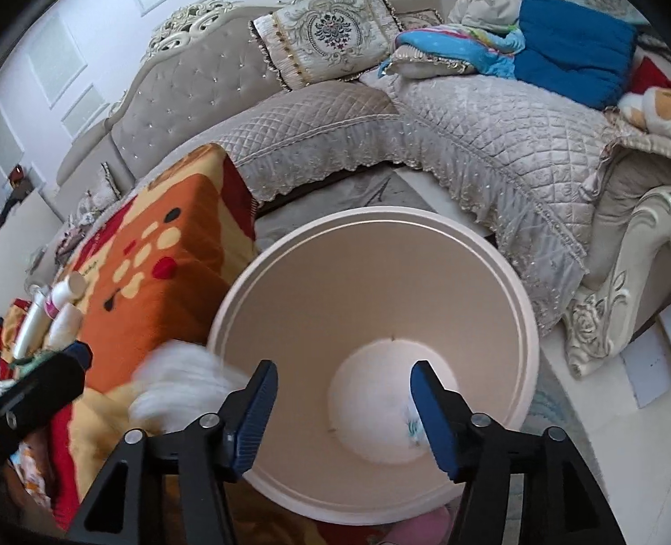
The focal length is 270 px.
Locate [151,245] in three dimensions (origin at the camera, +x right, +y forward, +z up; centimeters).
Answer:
(-20.2, 25.2, 3.4)

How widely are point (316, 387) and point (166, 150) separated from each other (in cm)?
163.8

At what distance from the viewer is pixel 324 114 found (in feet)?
2.937

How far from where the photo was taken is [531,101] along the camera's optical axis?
39.1 cm

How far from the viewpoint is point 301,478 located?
0.551 feet

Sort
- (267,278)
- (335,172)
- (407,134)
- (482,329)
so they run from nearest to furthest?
1. (482,329)
2. (267,278)
3. (407,134)
4. (335,172)

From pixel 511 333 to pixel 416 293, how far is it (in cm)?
15.1

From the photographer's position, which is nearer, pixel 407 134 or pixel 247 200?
pixel 247 200

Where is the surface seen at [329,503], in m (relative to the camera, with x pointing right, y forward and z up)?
(-0.005, 0.127, -0.144)

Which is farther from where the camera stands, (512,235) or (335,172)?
(335,172)

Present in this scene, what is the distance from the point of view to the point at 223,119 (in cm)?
126.8

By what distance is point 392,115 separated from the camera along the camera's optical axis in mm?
907

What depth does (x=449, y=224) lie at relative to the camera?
0.223 metres

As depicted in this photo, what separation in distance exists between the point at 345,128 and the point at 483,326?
92.4cm

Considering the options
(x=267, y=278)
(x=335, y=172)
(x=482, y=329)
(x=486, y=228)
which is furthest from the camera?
(x=335, y=172)

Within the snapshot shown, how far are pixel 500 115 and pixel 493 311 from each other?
0.482 metres

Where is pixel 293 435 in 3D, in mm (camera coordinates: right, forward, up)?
(-46, 256, -174)

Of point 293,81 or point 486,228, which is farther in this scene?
point 293,81

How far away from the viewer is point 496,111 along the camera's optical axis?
17.40 inches

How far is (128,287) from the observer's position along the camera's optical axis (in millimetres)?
215

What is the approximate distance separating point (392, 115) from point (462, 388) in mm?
959

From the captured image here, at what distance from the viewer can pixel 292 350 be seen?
32.4 cm

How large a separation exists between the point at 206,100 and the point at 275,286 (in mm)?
1471
